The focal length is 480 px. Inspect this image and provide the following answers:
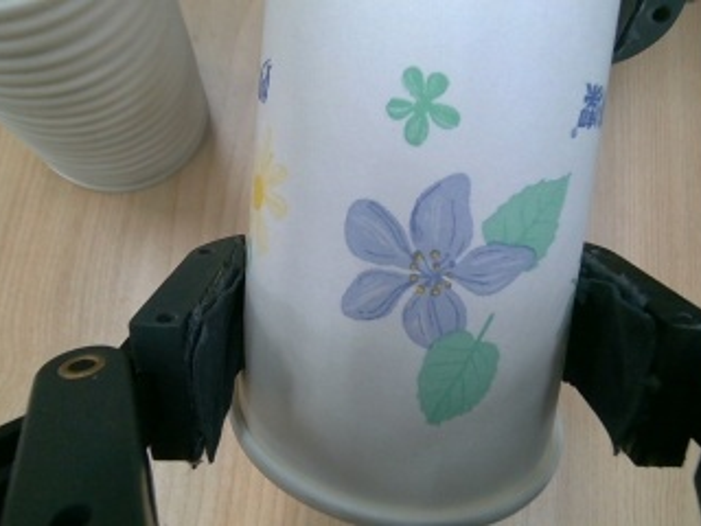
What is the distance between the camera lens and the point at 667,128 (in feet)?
0.758

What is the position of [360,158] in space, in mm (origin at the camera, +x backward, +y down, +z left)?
(-66, -14, -1)

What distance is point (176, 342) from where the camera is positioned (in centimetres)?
6.7

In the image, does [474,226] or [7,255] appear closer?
[474,226]

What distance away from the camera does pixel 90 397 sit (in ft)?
0.192

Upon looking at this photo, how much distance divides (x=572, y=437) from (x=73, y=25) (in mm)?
215

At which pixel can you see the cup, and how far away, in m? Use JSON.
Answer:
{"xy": [410, 264], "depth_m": 0.067}

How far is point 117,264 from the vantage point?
18.6 centimetres

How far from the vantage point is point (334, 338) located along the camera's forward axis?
0.071 metres

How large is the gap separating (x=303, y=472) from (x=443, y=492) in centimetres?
2.3

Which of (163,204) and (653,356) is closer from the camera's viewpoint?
(653,356)

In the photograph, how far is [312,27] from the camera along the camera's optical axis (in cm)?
6.5

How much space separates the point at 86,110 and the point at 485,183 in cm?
12.5

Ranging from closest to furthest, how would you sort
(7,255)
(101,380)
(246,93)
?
(101,380)
(7,255)
(246,93)

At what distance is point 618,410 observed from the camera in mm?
72

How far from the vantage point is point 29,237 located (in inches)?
7.24

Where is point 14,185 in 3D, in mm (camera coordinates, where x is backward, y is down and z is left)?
(-188, -31, 135)
